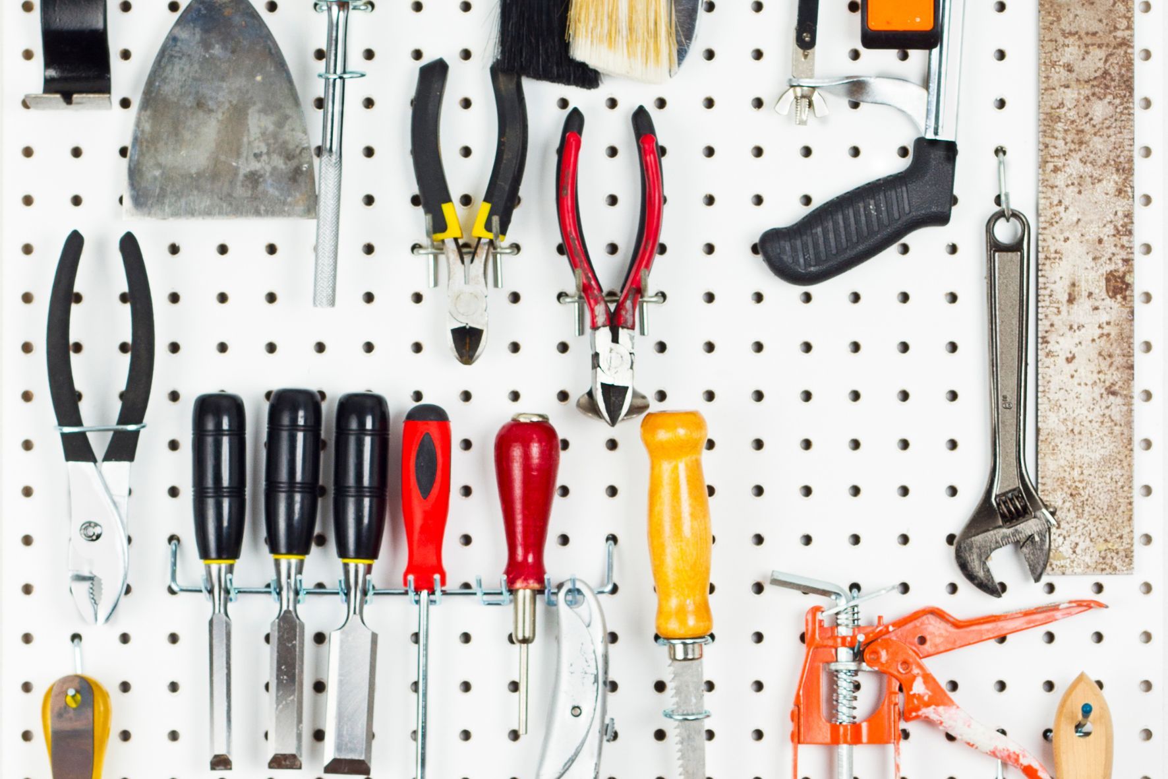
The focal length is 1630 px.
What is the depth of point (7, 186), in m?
0.865
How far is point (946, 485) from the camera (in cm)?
86.5
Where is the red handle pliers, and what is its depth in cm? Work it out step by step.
Location: (588, 288)
Edges: (614, 423), (633, 113)
Size in pixels = sqrt((633 - 614)^2 + (423 - 113)^2) = 311 px
Real size ≈ 15.8 cm
Distance from the camera = focal length * real size / size in pixels = 1630 * 15.8 / 311 = 82.8 cm
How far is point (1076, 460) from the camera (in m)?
0.854
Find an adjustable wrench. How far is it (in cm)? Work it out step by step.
Location: (1007, 419)
Edges: (1000, 594), (1010, 212)
Size in pixels = sqrt((1010 - 1000)^2 + (594 - 212)^2) = 382 px
Real size ≈ 20.0 cm
Distance from the camera = focal length * real size / size in pixels = 1630 * 20.0 / 382 = 85.3 cm
